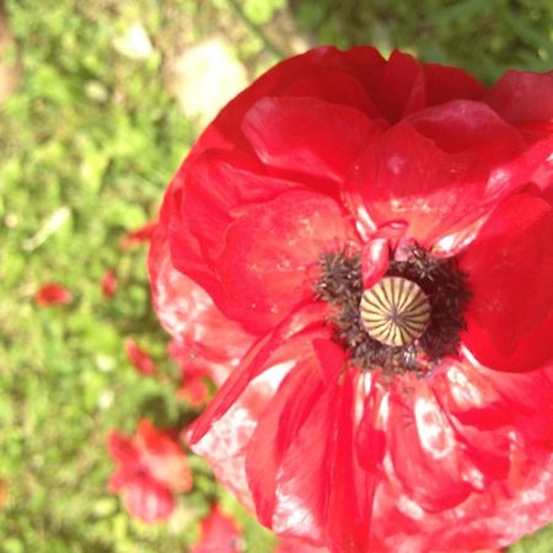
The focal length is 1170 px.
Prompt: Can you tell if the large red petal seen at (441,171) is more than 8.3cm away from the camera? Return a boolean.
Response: True

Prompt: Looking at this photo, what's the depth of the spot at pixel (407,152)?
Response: Approximately 20cm.

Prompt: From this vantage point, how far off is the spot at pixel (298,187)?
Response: Approximately 21cm.

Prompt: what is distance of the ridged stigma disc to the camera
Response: Approximately 21cm.

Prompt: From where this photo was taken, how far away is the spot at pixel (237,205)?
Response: Approximately 21cm.

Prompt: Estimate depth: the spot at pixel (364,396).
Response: Approximately 23cm.

